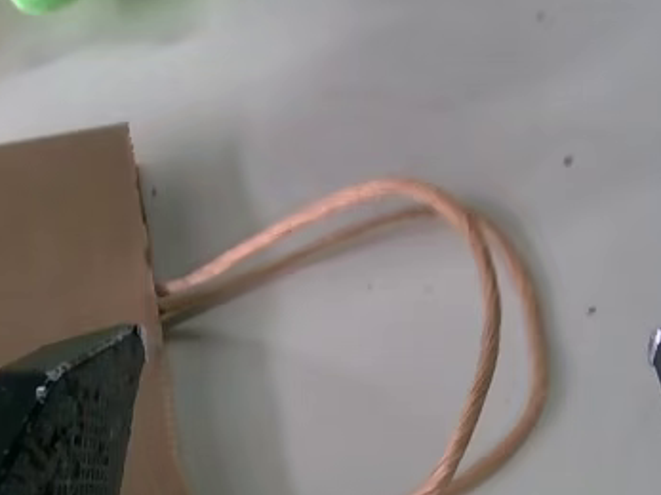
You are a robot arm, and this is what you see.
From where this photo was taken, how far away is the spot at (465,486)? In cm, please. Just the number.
15.6
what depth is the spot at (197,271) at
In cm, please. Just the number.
20.7
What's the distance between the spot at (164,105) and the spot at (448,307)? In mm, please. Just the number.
127
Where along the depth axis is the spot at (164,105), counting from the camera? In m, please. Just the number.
0.254
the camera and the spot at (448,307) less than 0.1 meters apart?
no
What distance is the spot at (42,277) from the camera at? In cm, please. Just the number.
19.7
